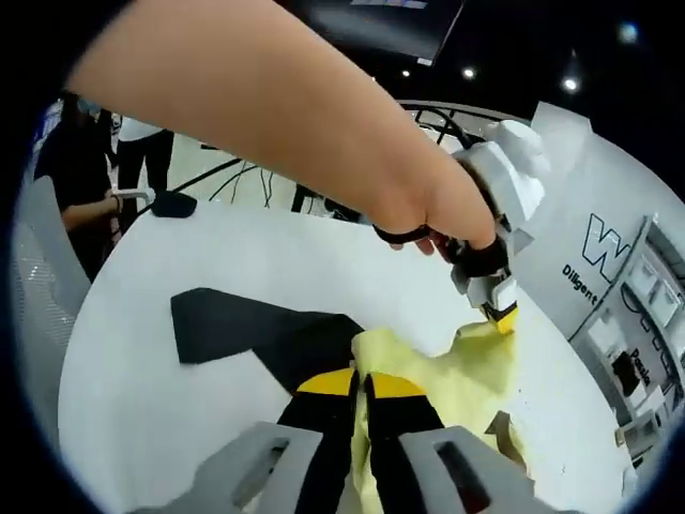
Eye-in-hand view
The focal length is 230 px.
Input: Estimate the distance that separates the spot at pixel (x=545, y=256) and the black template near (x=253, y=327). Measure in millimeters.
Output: 2629
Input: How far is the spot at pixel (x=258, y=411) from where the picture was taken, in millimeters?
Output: 148
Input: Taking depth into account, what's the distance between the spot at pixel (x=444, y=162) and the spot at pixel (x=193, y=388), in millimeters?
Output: 243
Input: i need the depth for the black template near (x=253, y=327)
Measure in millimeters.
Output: 214
